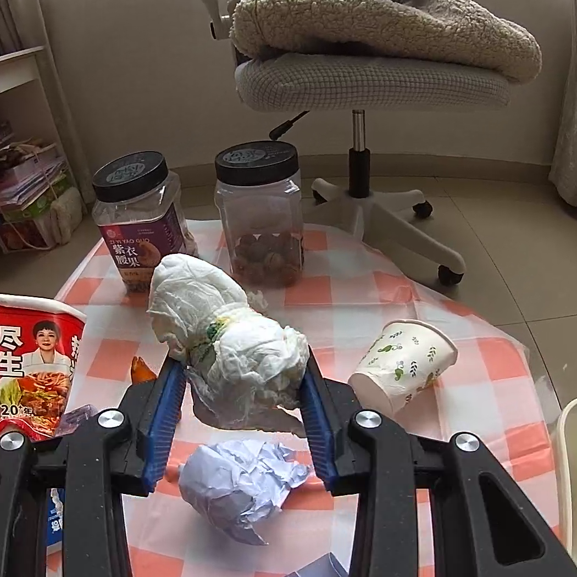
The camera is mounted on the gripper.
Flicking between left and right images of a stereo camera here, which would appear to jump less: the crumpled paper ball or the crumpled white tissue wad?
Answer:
the crumpled paper ball
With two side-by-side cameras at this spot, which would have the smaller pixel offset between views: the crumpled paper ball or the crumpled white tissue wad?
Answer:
the crumpled paper ball
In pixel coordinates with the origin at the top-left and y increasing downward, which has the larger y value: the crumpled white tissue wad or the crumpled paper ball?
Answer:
the crumpled paper ball
